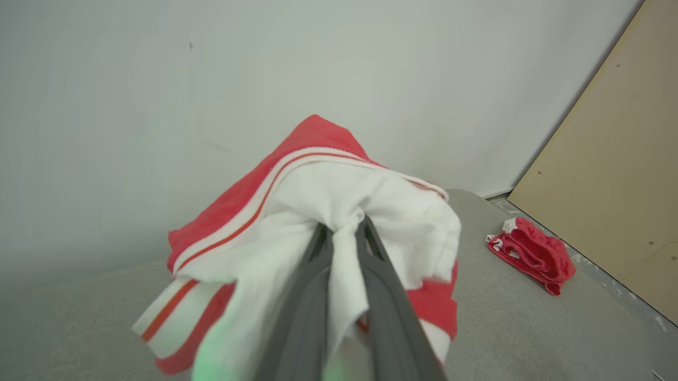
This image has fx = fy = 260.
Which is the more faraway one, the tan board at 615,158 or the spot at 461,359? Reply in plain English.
Of the tan board at 615,158 and the spot at 461,359, the more distant from the viewpoint is the tan board at 615,158.

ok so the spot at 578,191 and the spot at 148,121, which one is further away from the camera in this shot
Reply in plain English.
Of the spot at 578,191 and the spot at 148,121, the one with the larger depth is the spot at 578,191.

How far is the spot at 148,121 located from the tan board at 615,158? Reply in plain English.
The straight-line distance between the spot at 148,121 and the tan board at 615,158 is 1601 mm.

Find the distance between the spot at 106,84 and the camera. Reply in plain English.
Measured from the camera, the spot at 106,84 is 339 mm away.

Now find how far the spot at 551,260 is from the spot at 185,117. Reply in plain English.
Measured point to point, the spot at 185,117 and the spot at 551,260 are 652 mm apart.

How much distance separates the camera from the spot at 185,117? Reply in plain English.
From the viewpoint of this photo, the spot at 185,117 is 411 mm away.

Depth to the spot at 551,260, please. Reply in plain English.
The camera sees the spot at 551,260 at a depth of 439 mm.

